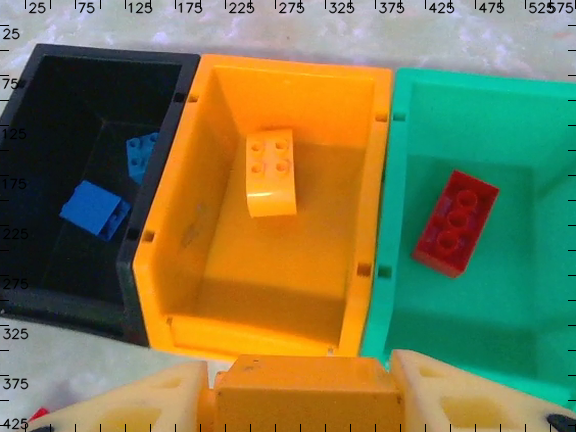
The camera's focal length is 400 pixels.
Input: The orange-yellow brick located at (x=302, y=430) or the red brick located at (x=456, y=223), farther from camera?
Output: red brick
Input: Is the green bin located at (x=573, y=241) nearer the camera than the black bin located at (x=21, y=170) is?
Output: yes
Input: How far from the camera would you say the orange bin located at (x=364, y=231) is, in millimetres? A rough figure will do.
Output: 201
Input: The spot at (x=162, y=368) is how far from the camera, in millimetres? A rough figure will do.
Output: 264
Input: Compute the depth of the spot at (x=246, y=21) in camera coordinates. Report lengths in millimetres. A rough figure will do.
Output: 365
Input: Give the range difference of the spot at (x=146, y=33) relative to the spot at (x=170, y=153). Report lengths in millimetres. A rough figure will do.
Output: 145
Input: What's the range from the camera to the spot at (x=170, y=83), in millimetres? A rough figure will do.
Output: 272
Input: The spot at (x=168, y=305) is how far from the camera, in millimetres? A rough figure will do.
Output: 230
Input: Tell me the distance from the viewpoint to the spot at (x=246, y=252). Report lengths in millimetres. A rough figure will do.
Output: 281
